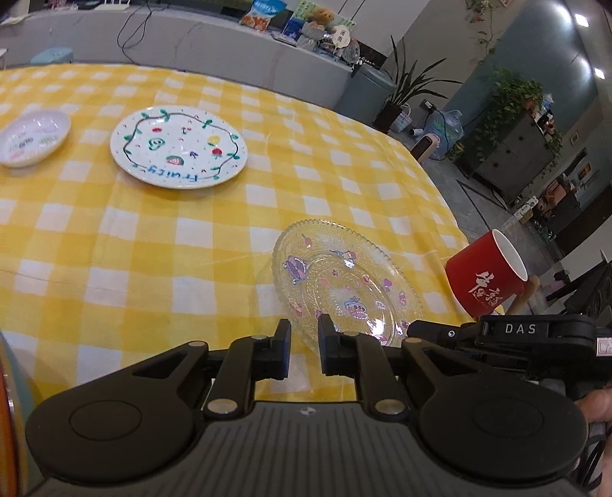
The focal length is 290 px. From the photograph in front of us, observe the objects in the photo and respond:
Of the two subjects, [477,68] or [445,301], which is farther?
[477,68]

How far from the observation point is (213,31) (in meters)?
1.09

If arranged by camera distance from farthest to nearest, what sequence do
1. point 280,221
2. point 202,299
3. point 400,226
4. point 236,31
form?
1. point 236,31
2. point 400,226
3. point 280,221
4. point 202,299

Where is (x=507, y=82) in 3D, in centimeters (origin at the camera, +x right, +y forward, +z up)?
(173.5, 167.3, 151.0)

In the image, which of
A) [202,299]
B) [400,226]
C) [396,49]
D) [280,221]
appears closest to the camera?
[202,299]

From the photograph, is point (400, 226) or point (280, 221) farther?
point (400, 226)

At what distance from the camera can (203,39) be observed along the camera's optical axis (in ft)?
3.64

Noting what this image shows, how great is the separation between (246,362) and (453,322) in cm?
29.9

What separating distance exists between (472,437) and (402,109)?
2.31 m

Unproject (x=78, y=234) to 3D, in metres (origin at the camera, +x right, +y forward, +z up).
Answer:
(-0.173, 0.164, 0.016)

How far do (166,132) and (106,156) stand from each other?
7.4cm

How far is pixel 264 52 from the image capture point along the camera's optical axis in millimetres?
1268

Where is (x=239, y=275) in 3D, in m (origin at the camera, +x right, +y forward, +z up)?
(-0.052, 0.215, -0.015)

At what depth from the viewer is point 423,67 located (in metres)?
1.66

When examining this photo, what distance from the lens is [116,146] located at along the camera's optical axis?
212 millimetres

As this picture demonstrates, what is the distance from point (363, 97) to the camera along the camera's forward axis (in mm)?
1433

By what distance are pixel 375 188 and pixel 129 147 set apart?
1.044ft

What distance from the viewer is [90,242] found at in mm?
167

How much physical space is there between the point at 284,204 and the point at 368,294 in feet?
0.46

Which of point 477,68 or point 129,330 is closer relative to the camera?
point 129,330

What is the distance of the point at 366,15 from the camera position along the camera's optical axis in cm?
132.8

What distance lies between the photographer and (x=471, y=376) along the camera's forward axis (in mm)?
62

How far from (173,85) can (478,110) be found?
8.829 ft
